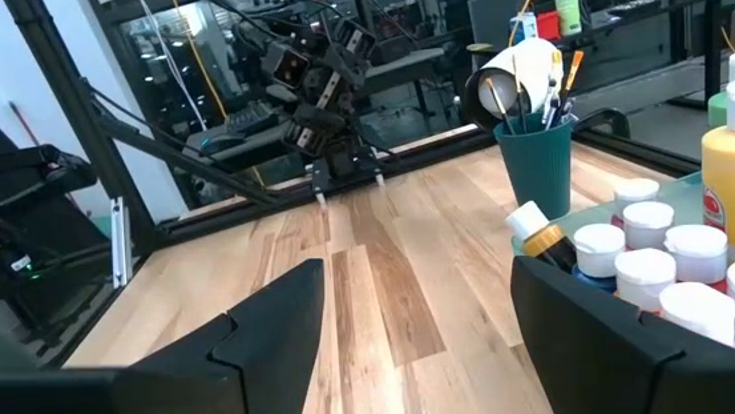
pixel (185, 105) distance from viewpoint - 134 inches
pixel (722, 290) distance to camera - 8 inches
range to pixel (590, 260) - 9 inches
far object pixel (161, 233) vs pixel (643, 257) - pixel (161, 233)
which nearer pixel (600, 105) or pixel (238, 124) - pixel (238, 124)
